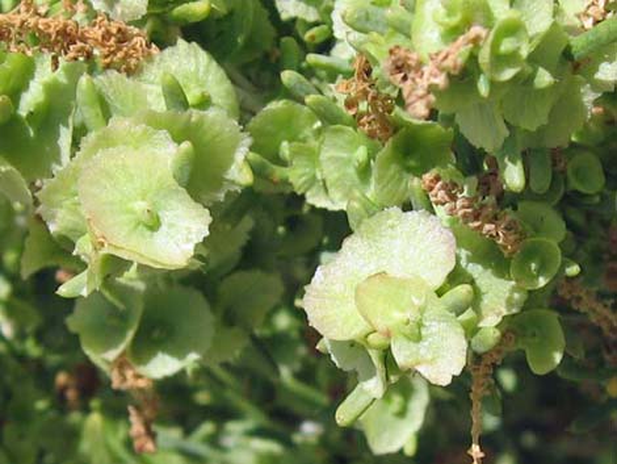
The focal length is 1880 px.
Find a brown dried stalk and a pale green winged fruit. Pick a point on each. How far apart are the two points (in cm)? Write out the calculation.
Brown dried stalk: at (483, 389), depth ≈ 17.8 cm
Pale green winged fruit: at (372, 258), depth ≈ 16.6 cm
Difference in the image plane ≈ 1.7 cm
Depth difference = 17.8 - 16.6 = 1.2 cm
Total distance = √(difference in the image plane² + depth difference²) = √(1.7² + 1.2²) = 2.1 cm
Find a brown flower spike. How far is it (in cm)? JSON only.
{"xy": [477, 209], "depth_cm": 17.0}
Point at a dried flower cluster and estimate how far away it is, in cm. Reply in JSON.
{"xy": [428, 72], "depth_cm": 15.6}
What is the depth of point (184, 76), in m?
0.18
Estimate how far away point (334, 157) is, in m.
0.18
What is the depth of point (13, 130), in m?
0.17
